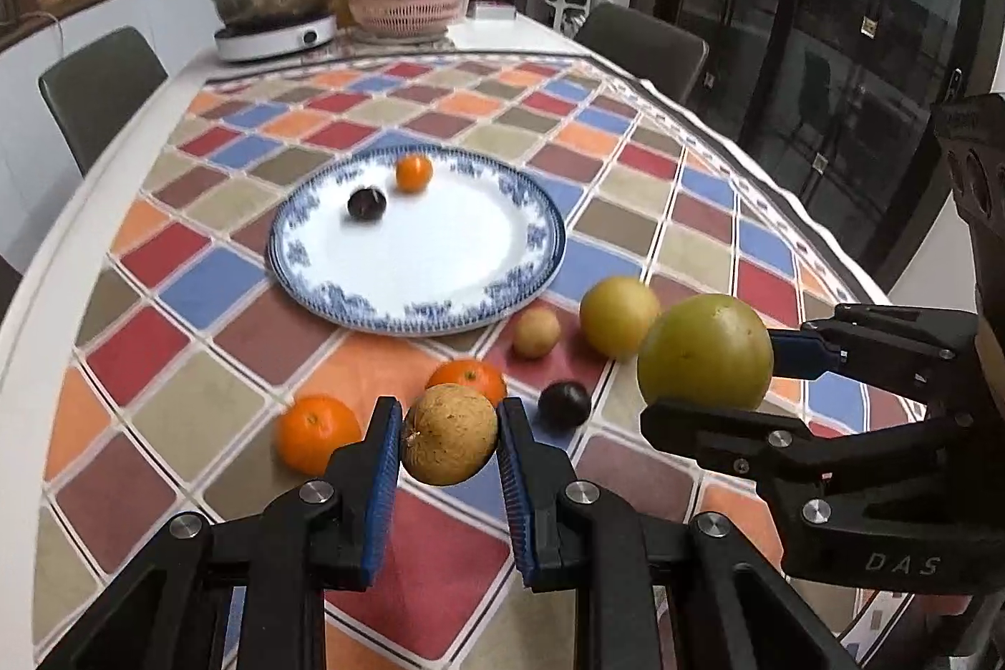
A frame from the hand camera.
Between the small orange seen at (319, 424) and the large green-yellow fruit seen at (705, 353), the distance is 0.16m.
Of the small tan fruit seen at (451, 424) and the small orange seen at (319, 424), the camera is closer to the small tan fruit.
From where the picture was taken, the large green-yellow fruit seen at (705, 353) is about 0.12m away.
